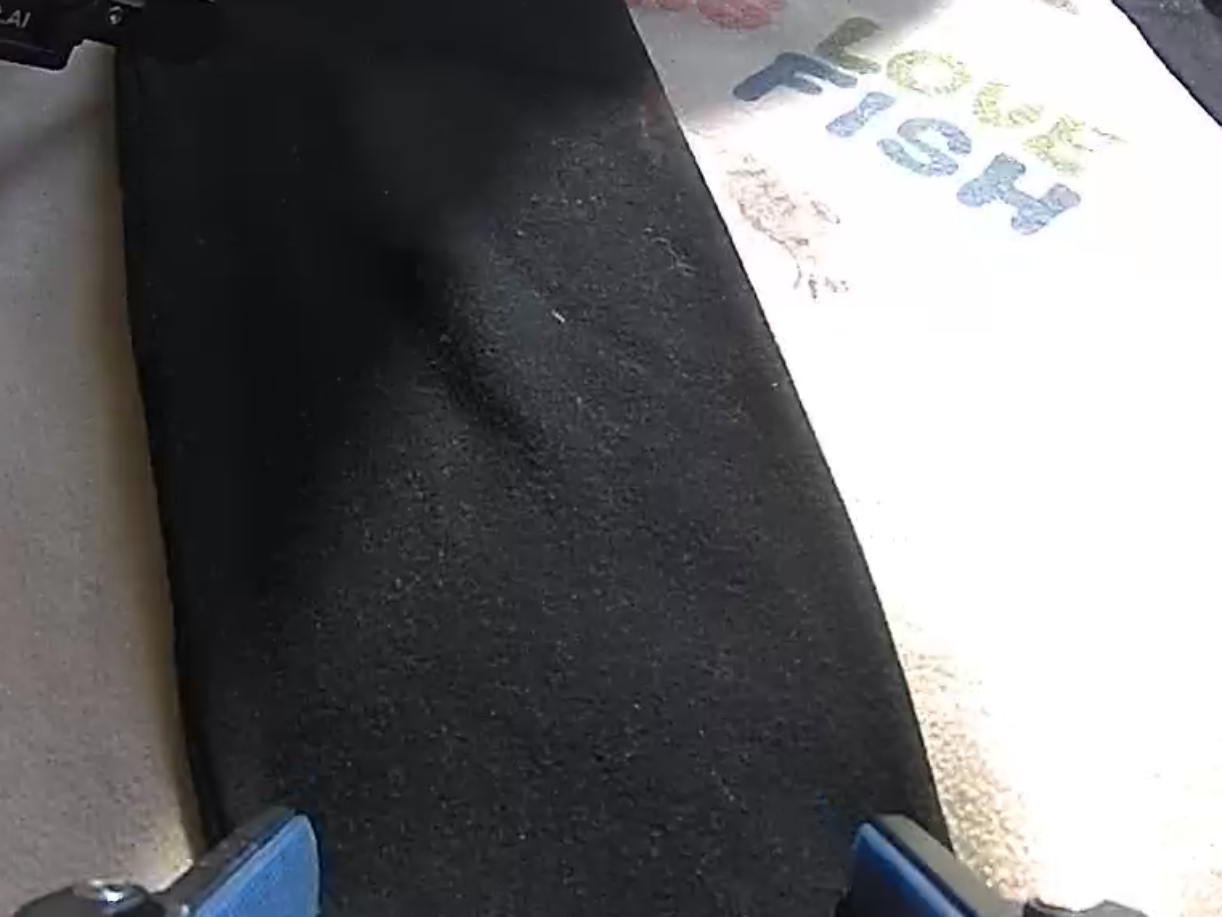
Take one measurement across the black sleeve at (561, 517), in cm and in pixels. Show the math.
Real size ≈ 10.4 cm
Endpoints: (175, 657), (810, 427)
Size in the image = √((810 - 175)² + (657 - 427)²) = 675 px
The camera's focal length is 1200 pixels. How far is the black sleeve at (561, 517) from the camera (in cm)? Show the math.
Depth = focal length × real size / size in the image = 1200 × 10.4 / 675 = 18.5 cm
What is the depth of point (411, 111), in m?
0.24
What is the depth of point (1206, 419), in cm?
20.2
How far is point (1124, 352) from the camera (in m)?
0.21
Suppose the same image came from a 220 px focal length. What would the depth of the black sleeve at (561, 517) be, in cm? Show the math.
Depth = focal length × real size / size in the image = 220 × 10.4 / 675 = 3.4 cm
